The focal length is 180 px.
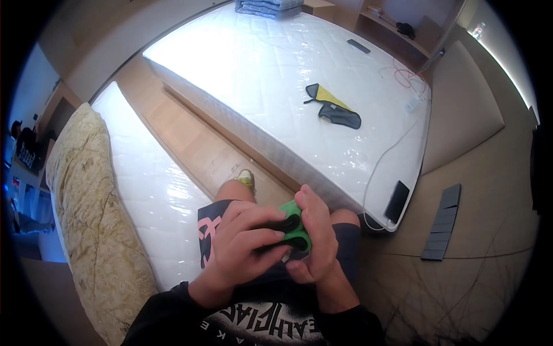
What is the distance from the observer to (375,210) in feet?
1.89

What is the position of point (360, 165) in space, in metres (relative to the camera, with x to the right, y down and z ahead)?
(0.327, -0.016, 0.629)

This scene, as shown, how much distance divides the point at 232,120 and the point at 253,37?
0.65 m

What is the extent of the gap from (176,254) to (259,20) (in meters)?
1.58

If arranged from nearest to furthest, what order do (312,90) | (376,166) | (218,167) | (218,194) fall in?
(218,194)
(376,166)
(312,90)
(218,167)

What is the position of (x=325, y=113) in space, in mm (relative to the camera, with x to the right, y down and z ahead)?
(203, -231, 678)

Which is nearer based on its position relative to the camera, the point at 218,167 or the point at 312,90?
the point at 312,90

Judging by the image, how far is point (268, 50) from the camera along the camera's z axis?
859 mm

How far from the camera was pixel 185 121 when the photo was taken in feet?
4.21

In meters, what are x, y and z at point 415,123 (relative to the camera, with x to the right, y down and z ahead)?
(0.767, -0.257, 0.728)

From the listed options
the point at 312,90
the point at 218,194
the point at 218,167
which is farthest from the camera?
the point at 218,167

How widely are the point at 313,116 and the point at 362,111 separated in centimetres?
24.2

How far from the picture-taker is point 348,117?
669 millimetres

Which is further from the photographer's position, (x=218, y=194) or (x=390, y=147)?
(x=390, y=147)

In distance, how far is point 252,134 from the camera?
761mm

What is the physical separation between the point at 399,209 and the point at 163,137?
63.71 inches

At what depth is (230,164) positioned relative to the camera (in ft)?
3.81

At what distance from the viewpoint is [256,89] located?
73.1 centimetres

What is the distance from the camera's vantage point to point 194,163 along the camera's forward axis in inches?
45.76

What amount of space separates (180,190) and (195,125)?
0.85 metres

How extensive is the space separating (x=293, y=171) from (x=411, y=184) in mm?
553

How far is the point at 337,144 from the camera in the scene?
0.66 meters
